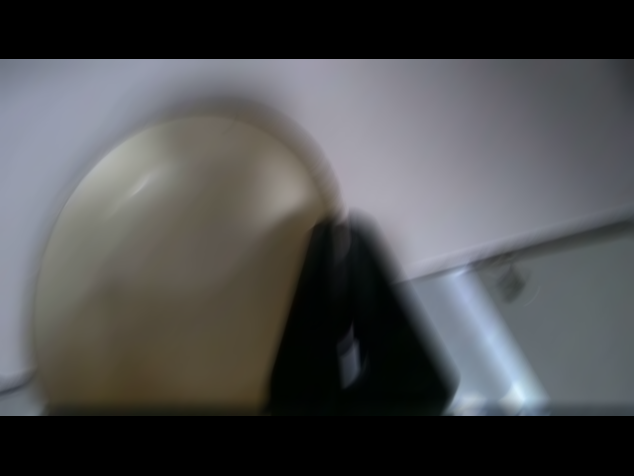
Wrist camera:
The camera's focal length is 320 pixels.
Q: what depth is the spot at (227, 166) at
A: 16.9 cm.
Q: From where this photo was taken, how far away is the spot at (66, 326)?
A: 15.4 cm.
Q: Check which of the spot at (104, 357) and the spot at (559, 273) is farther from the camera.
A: The spot at (559, 273).
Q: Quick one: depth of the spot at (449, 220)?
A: 16.3 cm.
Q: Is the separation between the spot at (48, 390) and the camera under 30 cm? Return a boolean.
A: True
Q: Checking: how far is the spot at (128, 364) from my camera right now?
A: 15.6 cm.
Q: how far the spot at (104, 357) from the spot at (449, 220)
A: 18.2 cm.
